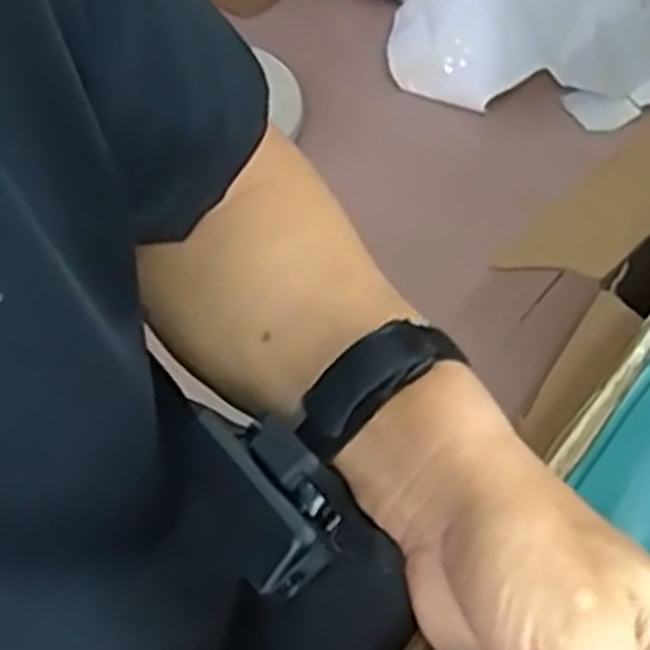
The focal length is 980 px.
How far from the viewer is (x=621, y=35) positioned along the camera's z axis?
1.481 meters

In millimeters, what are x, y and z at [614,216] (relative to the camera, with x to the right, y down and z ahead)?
(435, -163, 1429)

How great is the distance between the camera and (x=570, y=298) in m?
1.051

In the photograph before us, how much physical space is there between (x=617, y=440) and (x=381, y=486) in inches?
4.56

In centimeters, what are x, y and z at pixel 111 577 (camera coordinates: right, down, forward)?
(-7.4, 8.8, 35.0)

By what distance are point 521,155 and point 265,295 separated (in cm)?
120.2

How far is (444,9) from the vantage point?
1.560 meters

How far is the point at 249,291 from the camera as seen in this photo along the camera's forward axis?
38.3 cm

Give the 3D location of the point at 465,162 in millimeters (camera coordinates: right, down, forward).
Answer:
(227, -260, 1545)

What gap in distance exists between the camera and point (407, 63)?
5.245 ft

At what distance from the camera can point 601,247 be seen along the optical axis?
1.419m

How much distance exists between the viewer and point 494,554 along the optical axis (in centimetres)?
28.9

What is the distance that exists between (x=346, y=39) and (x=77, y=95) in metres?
1.465

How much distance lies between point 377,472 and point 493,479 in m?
0.048

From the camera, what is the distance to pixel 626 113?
151.5 centimetres

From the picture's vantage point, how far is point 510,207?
1501mm
